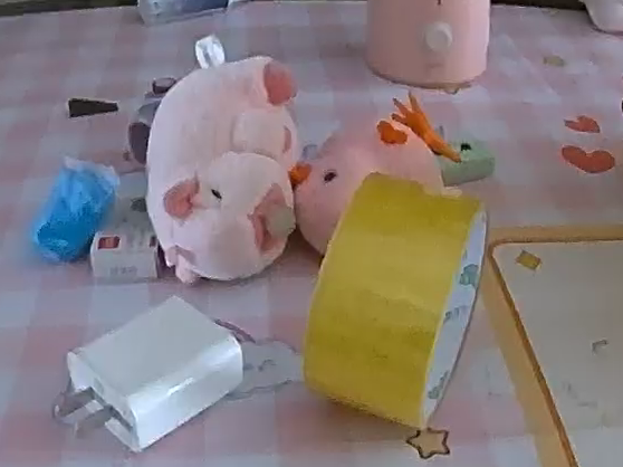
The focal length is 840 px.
Query: Should a rope on the white charger be pulled leftwards to centre it in the frame?
Options: yes | no
Result: no
Query: Treating the picture as a map oriented with north at the top, which is further south: the white charger or the blue plastic packet near 80,201?
Options: the white charger | the blue plastic packet
Result: the white charger
Query: Suppose the picture is shown in a mirror. Does the white charger then appear on the right?
Options: no | yes
Result: yes
